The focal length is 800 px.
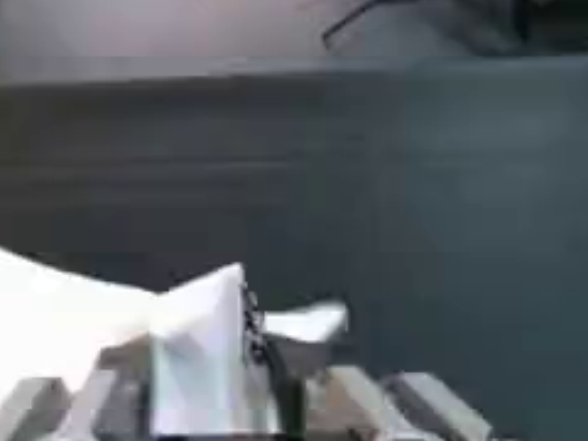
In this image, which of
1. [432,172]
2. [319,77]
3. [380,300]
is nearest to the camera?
[380,300]

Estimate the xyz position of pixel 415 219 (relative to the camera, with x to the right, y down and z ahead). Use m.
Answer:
(0.044, -0.001, 0.314)

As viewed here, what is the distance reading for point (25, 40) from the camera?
2631mm

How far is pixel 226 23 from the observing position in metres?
2.544

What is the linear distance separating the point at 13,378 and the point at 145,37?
239.7 cm

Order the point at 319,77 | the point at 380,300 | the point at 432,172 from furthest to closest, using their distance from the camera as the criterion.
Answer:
the point at 319,77, the point at 432,172, the point at 380,300

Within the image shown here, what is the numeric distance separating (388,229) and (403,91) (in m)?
0.104

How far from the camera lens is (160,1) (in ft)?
9.109

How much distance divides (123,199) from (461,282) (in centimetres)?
14.3

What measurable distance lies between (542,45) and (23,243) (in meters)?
2.015

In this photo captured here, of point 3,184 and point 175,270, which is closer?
point 175,270

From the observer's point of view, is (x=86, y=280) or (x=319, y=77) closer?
(x=86, y=280)

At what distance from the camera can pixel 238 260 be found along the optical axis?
0.303 m

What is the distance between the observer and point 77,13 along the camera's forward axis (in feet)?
9.148

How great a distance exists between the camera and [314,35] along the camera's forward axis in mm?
2386

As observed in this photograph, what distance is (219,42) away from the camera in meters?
2.428

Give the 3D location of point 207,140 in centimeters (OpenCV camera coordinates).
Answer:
(-4.1, -3.7, 37.1)

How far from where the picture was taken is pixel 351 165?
0.345 metres

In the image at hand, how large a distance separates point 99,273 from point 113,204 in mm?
44

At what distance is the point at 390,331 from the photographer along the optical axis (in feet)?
0.885

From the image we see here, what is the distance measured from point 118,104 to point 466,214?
0.629 feet

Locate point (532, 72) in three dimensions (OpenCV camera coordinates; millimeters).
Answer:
(112, -71, 396)

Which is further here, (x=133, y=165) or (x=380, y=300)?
(x=133, y=165)
